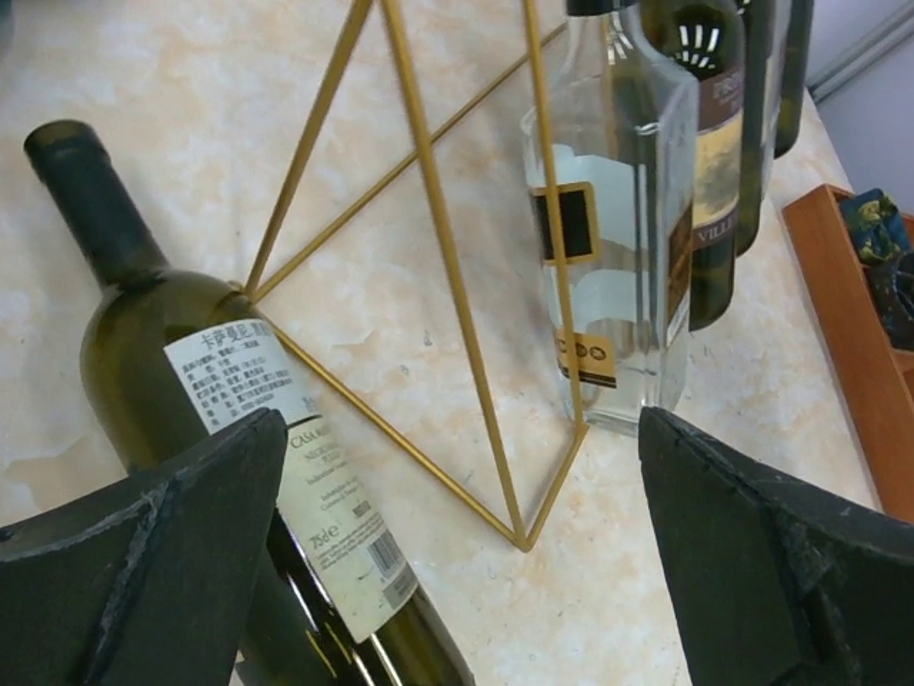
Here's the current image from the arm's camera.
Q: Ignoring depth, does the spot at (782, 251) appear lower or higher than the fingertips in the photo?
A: The spot at (782, 251) is higher in the photo.
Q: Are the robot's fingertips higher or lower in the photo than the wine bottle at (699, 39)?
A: In the photo, the robot's fingertips appear lower than the wine bottle at (699, 39).
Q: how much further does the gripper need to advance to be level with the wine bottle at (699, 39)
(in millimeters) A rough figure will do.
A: Around 243 mm forward.
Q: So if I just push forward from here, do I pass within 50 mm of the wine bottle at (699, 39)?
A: no
